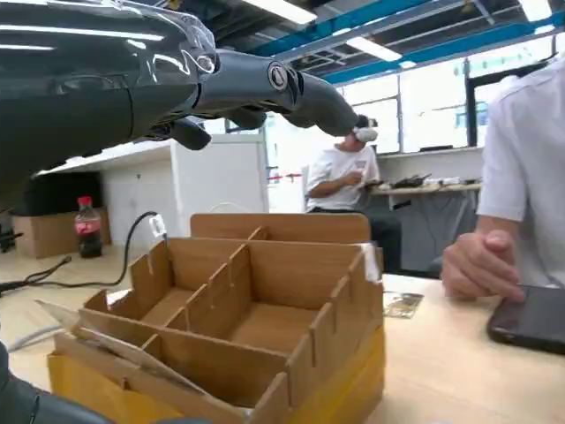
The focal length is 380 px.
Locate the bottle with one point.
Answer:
(86, 228)

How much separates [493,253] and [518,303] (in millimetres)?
58

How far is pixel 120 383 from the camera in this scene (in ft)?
0.701

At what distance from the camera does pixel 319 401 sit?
0.207 metres

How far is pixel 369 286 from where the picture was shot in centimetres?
25.6

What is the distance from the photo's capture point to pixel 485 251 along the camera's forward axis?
0.425 m

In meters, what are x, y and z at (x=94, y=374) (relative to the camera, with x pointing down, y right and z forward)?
(0.104, -0.120, 0.231)

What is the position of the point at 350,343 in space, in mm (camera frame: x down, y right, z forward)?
(81, 42, 236)

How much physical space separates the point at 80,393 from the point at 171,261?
136 millimetres

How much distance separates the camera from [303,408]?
0.193m

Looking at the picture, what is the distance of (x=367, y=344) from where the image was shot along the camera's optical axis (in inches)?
10.10

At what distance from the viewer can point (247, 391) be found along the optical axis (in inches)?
7.88

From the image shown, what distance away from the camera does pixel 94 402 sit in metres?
0.236
